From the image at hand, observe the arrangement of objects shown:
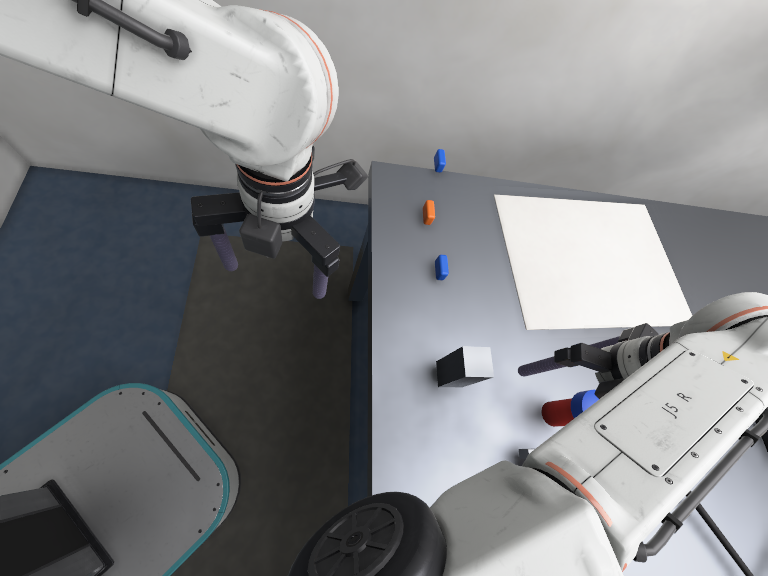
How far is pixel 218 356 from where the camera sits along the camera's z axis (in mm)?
1327

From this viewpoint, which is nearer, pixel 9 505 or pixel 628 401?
pixel 628 401

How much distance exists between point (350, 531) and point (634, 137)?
168.8 cm

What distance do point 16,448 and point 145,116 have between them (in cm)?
116.2

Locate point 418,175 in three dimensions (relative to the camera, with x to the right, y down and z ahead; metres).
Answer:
(0.086, -0.281, 0.884)

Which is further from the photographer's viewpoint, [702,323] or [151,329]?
[151,329]

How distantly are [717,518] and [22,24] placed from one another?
3.762 feet

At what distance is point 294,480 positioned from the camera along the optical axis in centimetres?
122.5

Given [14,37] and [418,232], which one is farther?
[418,232]

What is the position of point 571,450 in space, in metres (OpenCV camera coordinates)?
(0.131, 0.113, 0.246)

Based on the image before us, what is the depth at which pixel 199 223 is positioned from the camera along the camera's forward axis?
1.099 feet

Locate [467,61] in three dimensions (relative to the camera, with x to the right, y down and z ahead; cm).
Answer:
(25.6, -69.5, 108.4)

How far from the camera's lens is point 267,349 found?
4.507ft

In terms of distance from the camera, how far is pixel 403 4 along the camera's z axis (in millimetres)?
938

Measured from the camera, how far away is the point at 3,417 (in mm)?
1131

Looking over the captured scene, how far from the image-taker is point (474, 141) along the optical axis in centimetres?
138.0

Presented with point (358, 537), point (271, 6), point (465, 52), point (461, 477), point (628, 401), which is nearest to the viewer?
point (358, 537)

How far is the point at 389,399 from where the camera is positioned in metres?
0.659

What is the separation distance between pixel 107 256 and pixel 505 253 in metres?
1.482

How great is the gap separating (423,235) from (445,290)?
141 mm

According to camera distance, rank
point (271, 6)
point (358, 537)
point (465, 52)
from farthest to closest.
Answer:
point (465, 52) → point (271, 6) → point (358, 537)

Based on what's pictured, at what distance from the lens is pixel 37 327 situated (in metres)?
1.247

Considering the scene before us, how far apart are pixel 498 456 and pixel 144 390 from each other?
966mm
